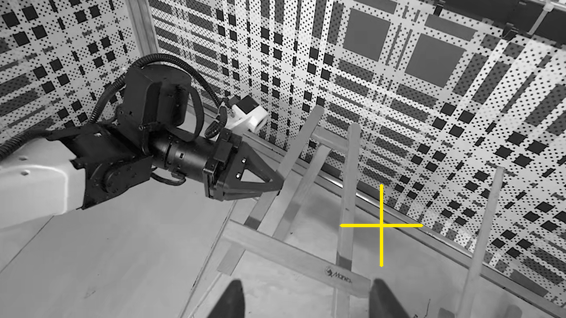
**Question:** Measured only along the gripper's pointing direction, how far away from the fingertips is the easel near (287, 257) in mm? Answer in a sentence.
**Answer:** I'd say 175 mm.

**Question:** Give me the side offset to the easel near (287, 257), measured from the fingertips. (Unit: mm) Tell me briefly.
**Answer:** From here, 17 mm to the left.

